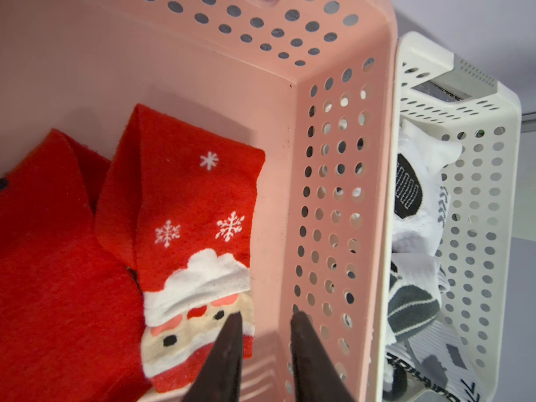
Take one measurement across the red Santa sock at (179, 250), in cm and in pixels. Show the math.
True size: about 9.6 cm
Opposite edges: (102, 246), (250, 255)
Size in the image = sqrt((250 - 102)^2 + (255 - 246)^2) = 148 px
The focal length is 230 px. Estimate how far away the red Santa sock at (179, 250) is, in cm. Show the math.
Distance from the camera = focal length * true size / size in the image = 230 * 9.6 / 148 = 14.9 cm
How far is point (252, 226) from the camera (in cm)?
18.0
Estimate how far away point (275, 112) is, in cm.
18.4
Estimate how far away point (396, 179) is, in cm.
18.7
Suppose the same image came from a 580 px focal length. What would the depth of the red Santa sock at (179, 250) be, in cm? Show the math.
Distance from the camera = focal length * true size / size in the image = 580 * 9.6 / 148 = 37.6 cm
